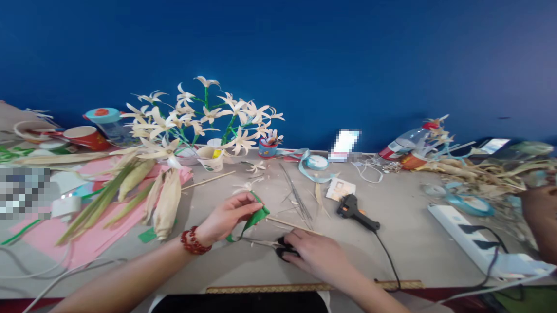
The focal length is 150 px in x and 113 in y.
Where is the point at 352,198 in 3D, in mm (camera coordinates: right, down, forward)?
(207, 159, 452)

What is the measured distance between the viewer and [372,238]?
1.290 ft

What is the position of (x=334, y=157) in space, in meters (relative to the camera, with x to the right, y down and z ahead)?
(0.199, 0.003, 0.566)

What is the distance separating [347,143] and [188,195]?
21.12 inches

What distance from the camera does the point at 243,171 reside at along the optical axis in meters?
0.49

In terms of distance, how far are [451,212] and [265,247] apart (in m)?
0.53

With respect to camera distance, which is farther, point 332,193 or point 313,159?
point 313,159

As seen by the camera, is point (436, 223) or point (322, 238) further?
point (436, 223)

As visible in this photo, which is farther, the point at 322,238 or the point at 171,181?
the point at 171,181

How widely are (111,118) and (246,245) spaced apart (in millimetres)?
535

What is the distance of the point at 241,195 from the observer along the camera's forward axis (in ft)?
0.99

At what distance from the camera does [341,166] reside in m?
0.58

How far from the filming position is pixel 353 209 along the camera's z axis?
0.43 metres

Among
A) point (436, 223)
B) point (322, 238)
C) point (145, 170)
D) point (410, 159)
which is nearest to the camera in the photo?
point (322, 238)

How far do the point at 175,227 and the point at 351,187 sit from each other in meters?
0.50

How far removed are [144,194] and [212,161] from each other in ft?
0.69

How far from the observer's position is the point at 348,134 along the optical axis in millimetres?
526

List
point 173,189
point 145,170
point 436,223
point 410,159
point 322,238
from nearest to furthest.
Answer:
point 322,238 < point 173,189 < point 145,170 < point 436,223 < point 410,159

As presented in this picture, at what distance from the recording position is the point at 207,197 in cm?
40.1

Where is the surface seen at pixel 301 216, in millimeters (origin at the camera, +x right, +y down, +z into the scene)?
(60, 211, 409)

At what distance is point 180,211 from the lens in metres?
0.36

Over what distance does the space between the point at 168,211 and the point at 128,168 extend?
0.710 feet

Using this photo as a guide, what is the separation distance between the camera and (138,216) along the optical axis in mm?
333
